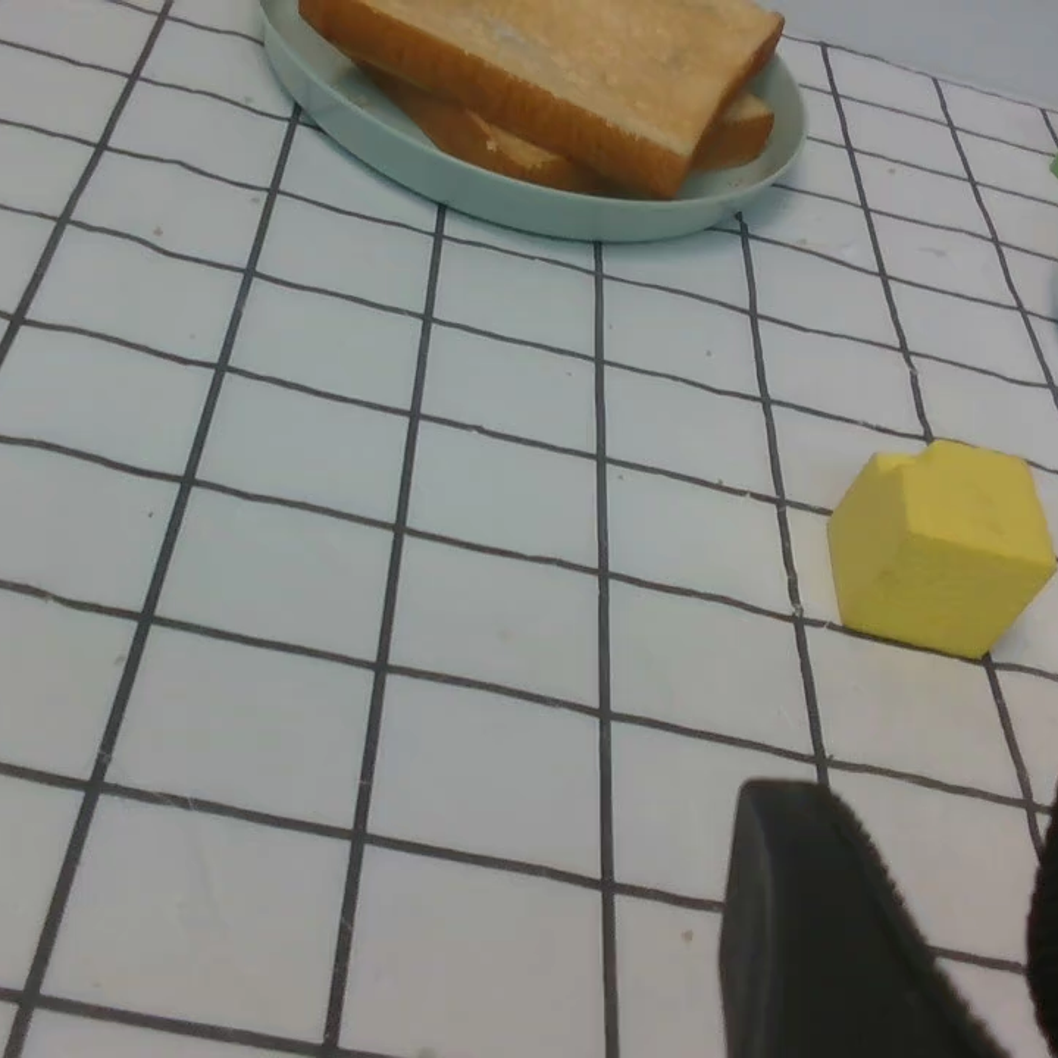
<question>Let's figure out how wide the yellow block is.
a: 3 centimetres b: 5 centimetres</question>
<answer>b</answer>
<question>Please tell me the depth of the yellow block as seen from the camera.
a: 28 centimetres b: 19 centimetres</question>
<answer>a</answer>
